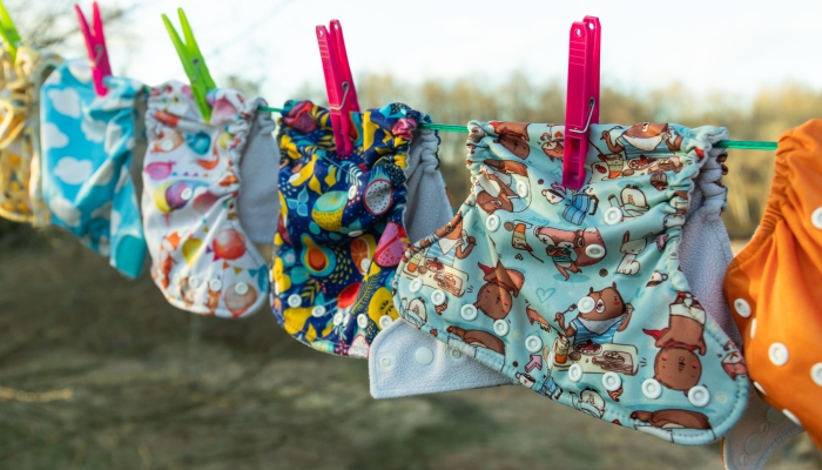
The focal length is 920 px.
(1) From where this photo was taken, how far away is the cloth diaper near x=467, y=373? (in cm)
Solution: 48.4
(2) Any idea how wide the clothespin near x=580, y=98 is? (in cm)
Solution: 1.4
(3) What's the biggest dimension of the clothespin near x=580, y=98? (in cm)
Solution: 8.0
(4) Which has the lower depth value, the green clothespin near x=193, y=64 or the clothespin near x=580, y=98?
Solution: clothespin
